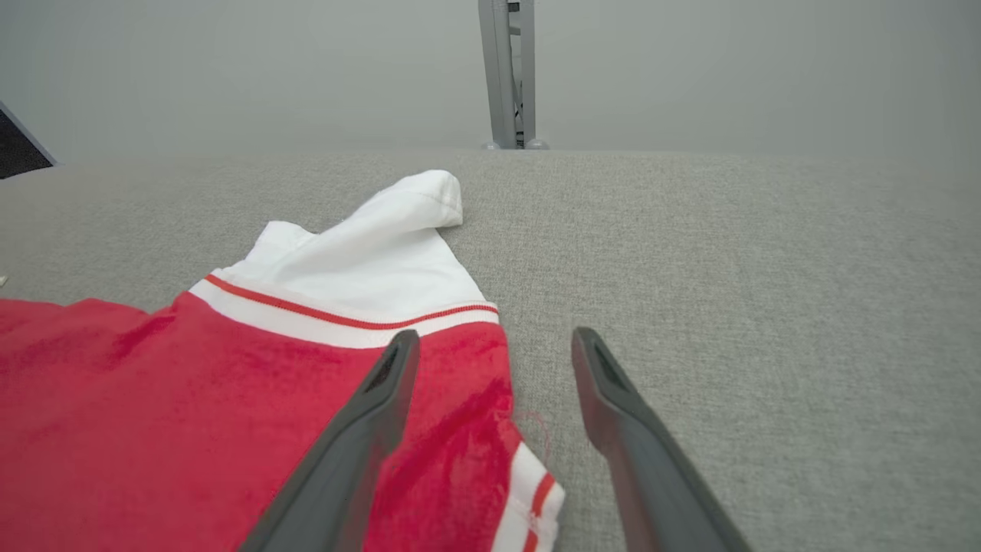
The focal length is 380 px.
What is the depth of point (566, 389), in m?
0.144
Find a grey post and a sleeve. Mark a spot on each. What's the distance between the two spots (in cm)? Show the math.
Grey post: at (506, 76), depth ≈ 52.2 cm
Sleeve: at (369, 245), depth ≈ 18.9 cm
Difference across the image ≈ 30.0 cm
Depth difference = 52.2 - 18.9 = 33.3 cm
Straight-line distance = √(difference across the image² + depth difference²) = √(30.0² + 33.3²) = 44.8 cm
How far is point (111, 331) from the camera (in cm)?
16.5
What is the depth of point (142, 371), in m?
0.153
